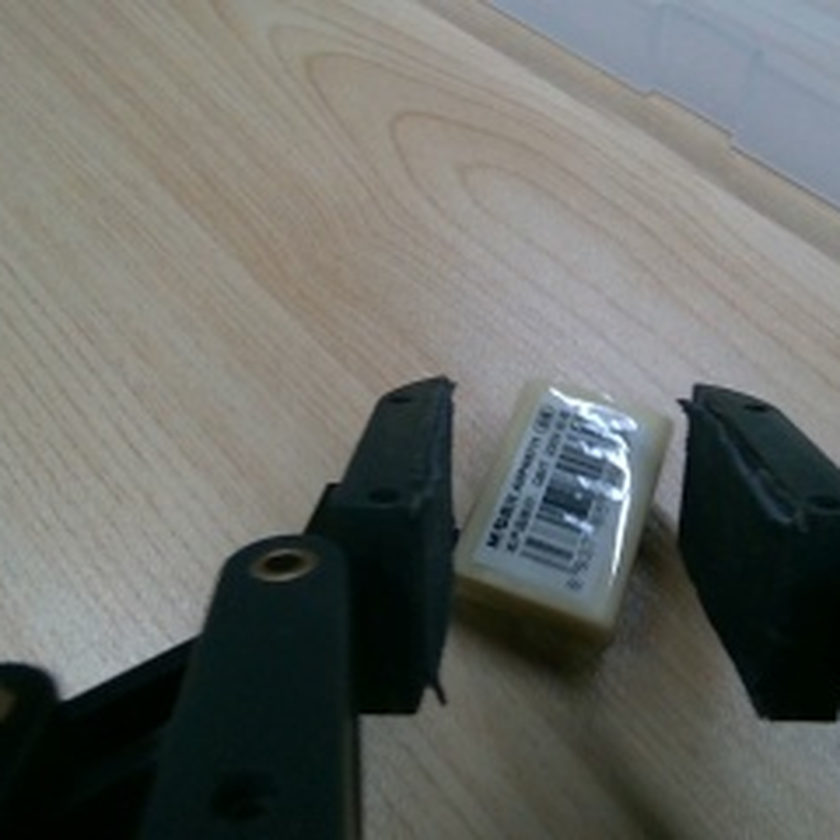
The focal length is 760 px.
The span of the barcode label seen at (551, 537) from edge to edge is 0.014 meters.
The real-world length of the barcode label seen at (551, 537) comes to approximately 0.024 meters.
